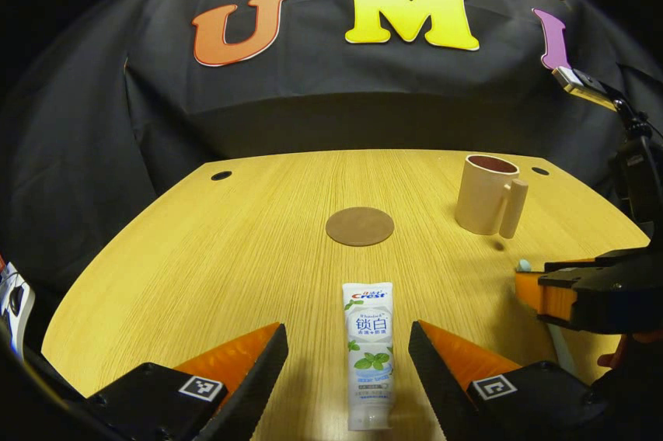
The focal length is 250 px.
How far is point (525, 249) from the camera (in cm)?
24.9
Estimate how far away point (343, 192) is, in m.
0.37
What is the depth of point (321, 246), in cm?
27.1
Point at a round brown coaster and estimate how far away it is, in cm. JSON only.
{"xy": [359, 226], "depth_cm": 29.8}
